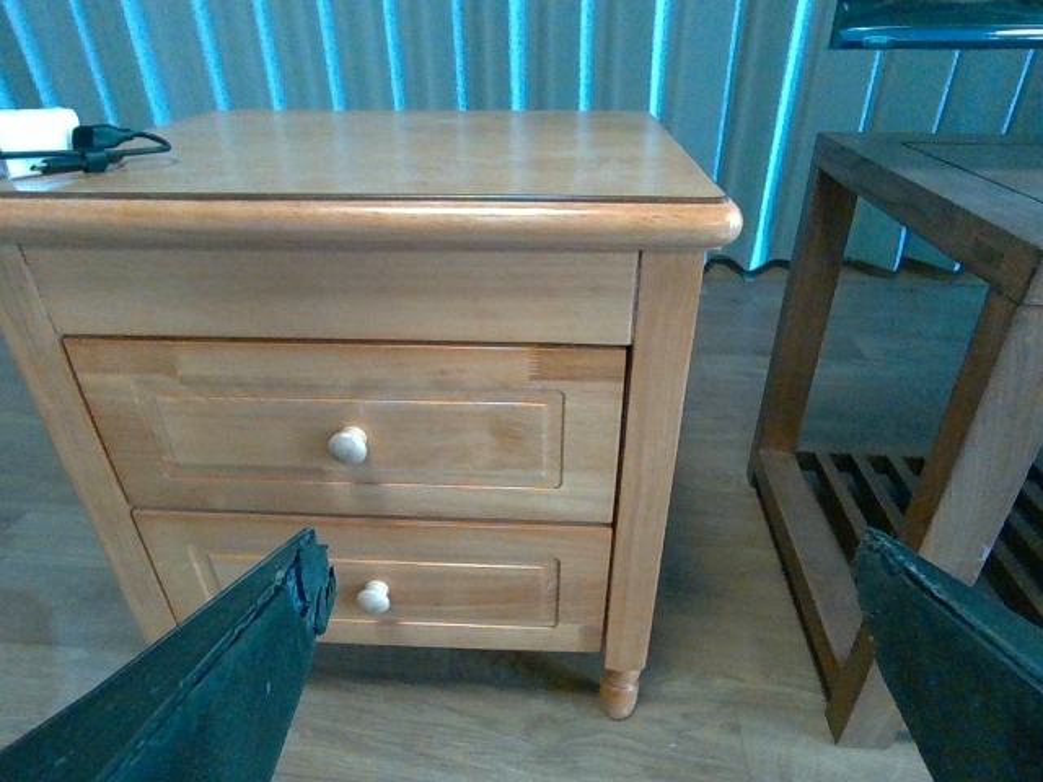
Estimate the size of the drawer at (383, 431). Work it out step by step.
Actual span ≈ 36.9 cm
Opposite edges: (96, 425), (618, 436)
Apparent span = √((618 − 96)² + (436 − 425)²) = 522 px
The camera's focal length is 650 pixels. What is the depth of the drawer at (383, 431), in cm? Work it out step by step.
Distance = focal length × actual span ÷ apparent span = 650 × 36.9 ÷ 522 = 45.9 cm
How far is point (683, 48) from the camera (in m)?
1.399
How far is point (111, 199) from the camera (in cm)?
36.9
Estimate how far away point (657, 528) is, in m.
0.480
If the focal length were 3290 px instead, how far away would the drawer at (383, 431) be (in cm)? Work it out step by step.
Distance = focal length × actual span ÷ apparent span = 3290 × 36.9 ÷ 522 = 232.6 cm
